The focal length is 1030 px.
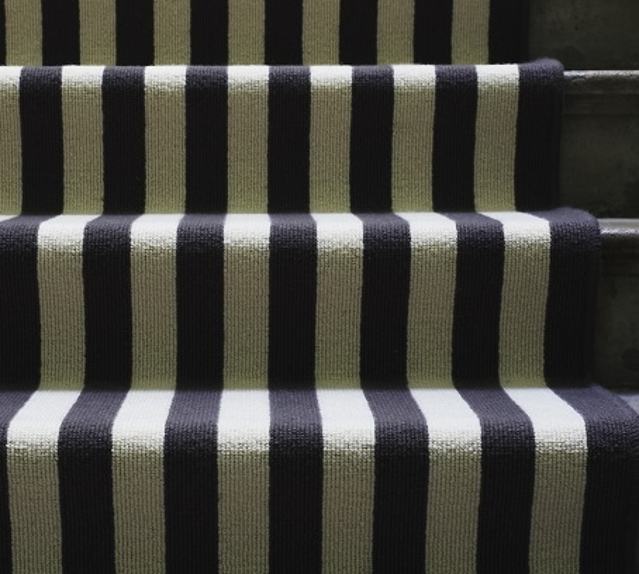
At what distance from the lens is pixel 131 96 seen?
146 cm

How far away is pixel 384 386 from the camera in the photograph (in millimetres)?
1337

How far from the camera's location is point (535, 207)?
1.48 metres

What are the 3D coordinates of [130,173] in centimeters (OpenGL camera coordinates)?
(-27, 16, -147)

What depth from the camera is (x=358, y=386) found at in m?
1.34

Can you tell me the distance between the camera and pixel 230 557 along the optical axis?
3.87 feet

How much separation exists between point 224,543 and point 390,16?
899 millimetres

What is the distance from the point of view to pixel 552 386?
1.34 m

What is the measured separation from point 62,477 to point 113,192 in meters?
0.48

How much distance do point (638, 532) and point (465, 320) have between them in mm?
322

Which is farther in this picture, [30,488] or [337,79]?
[337,79]

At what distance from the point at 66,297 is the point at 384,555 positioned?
51 cm

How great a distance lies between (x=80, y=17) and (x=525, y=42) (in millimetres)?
718

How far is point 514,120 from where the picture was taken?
1480 mm

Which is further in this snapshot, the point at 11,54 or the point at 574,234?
the point at 11,54

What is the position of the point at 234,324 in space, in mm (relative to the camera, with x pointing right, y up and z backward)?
(-110, -48, -1331)

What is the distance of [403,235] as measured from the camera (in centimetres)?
132

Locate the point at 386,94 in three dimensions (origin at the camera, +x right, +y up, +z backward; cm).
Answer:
(10, 28, -148)

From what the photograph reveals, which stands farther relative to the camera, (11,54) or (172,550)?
(11,54)

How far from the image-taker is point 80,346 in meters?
1.32

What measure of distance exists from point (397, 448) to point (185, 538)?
0.86ft
